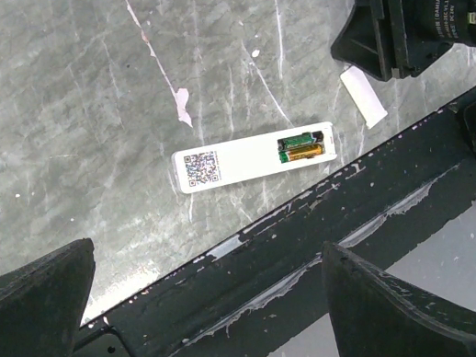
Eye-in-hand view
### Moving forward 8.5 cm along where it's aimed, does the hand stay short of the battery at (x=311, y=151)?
Yes

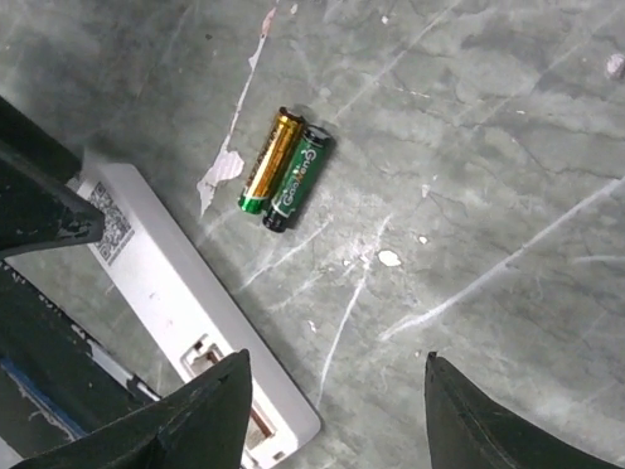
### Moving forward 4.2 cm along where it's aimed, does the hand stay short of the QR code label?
Yes

